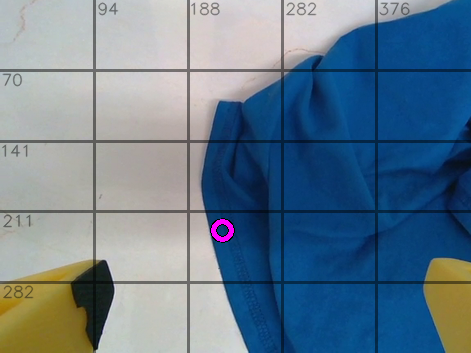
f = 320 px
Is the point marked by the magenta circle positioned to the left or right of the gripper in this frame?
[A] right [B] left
B
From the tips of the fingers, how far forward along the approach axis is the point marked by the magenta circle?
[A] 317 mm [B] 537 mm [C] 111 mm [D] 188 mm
C
